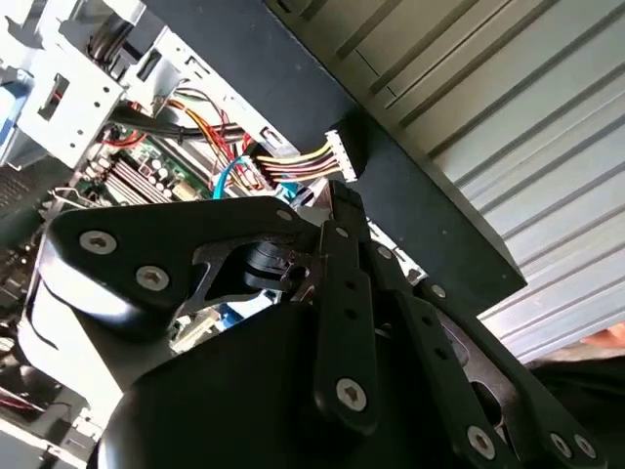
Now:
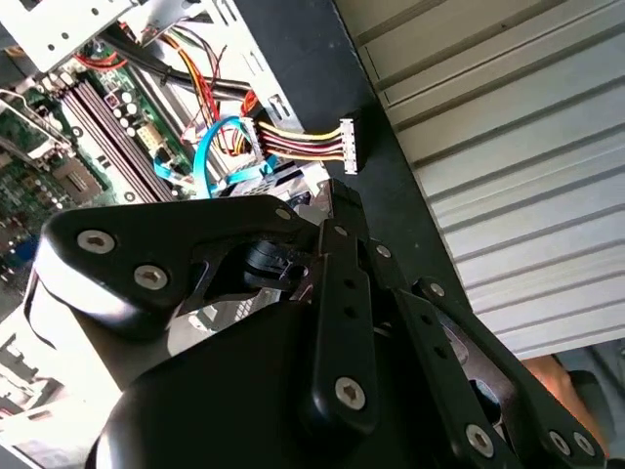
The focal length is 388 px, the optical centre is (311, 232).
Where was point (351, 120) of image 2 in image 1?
[335, 131]
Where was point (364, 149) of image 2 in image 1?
[358, 154]
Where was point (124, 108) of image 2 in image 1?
[157, 174]
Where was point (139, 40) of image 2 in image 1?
[151, 112]
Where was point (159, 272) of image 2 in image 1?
on the gripper
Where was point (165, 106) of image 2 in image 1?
[191, 162]
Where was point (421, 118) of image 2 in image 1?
[433, 101]
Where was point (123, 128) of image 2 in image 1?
[160, 191]
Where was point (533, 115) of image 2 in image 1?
[553, 61]
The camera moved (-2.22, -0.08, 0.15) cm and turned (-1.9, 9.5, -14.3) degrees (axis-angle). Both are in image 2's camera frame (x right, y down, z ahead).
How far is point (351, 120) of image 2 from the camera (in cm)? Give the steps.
Match in image 1: (335, 131)
Lens distortion: small
Corrected for the turn = (335, 131) rotated by (1.9, -9.5, 14.3) degrees = (297, 119)
Shift in x = 297 - 351 = -54 px
Pixels from centre = 297 - 311 = -14 px
Depth = (focal length * move right - pixels from centre * move ahead) / shift = (388 * (-2.22) - (-14) * 0.15) / (-54) = (-861.36 - (-2.1)) / (-54) = -859.26 / (-54) = 15.9 cm
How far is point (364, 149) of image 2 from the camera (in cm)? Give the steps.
Match in image 1: (358, 154)
Lens distortion: small
Corrected for the turn = (358, 154) rotated by (1.9, -9.5, 14.3) degrees = (314, 148)
Shift in x = 314 - 364 = -50 px
Pixels from centre = 314 - 311 = 3 px
Depth = (focal length * move right - pixels from centre * move ahead) / shift = (388 * (-2.22) - 3 * 0.15) / (-50) = (-861.36 - 0.45) / (-50) = -861.81 / (-50) = 17.2 cm
